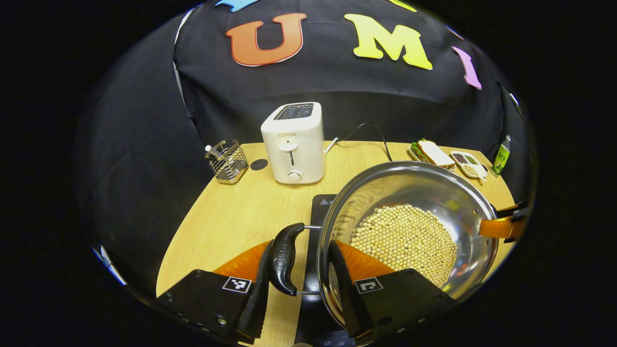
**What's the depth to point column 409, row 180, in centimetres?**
About 19.8 centimetres.

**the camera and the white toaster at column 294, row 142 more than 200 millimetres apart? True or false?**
True.

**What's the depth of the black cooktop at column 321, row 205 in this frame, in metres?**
About 0.245 metres.

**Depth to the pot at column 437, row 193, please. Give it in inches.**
About 7.4 inches.

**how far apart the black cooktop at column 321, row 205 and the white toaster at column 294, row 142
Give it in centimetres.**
About 13.2 centimetres.

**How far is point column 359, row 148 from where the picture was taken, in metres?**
About 0.463 metres.

